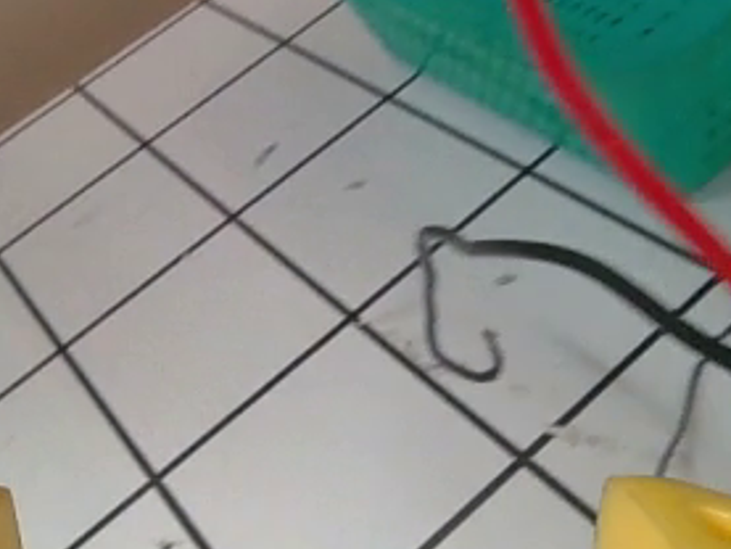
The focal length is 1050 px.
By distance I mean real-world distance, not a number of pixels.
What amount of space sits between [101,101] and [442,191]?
10.05 inches

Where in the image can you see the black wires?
(592,270)

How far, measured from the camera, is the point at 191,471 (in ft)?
1.322

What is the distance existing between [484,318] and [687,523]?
0.325m

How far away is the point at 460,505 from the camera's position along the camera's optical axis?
358 mm

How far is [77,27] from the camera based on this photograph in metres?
0.701

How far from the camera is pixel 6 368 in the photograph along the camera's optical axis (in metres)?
0.478

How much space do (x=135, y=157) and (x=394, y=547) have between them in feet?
0.954

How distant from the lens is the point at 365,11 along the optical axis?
494 millimetres

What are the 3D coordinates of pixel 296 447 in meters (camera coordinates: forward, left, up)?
(0.395, 0.026, -0.063)

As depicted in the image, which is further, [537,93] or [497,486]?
[537,93]

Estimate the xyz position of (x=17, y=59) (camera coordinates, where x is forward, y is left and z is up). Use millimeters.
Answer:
(684, 238, 146)

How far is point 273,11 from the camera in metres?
0.619

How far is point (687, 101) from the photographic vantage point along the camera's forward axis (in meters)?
0.359

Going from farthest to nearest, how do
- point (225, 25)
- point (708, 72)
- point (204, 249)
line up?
1. point (225, 25)
2. point (204, 249)
3. point (708, 72)

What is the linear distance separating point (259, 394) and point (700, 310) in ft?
0.551

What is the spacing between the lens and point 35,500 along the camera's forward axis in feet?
1.374

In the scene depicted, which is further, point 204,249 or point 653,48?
point 204,249
